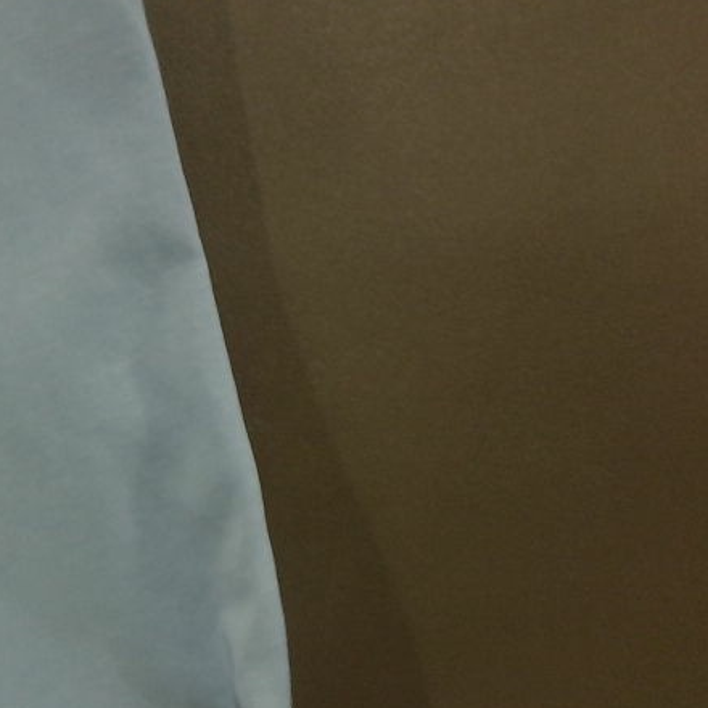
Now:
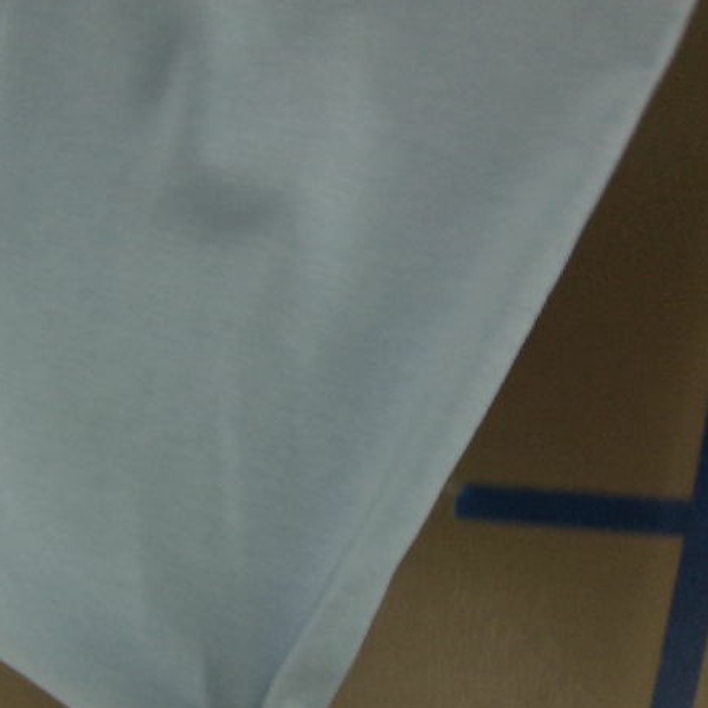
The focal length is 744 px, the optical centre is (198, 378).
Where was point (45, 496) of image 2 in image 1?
out of view
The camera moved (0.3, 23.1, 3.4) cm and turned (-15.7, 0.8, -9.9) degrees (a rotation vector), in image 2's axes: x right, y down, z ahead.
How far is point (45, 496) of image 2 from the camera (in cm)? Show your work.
Same point in image 1: out of view, so can't triangulate
Estimated depth: about 20.1 cm
